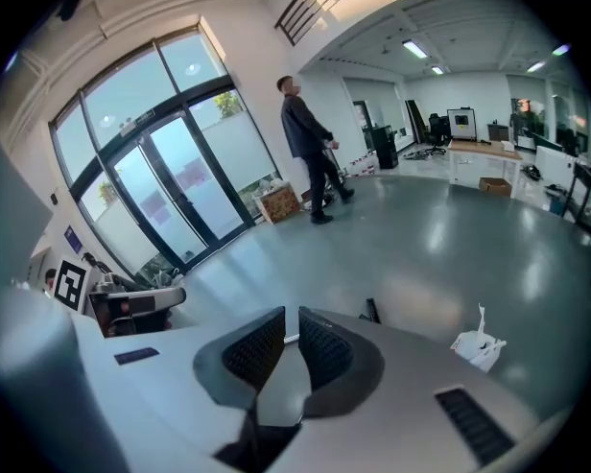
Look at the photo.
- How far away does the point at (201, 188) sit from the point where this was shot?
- 2.08 meters
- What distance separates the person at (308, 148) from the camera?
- 1.42 meters
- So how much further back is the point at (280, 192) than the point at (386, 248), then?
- 1.24 meters
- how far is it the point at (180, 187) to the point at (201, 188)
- 0.35 meters
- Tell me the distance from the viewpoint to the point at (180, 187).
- 1.89 meters
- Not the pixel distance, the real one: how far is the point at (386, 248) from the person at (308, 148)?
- 1.27 meters
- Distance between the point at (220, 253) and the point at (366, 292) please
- 2.32 meters
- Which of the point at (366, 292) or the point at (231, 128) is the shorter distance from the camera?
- The point at (366, 292)
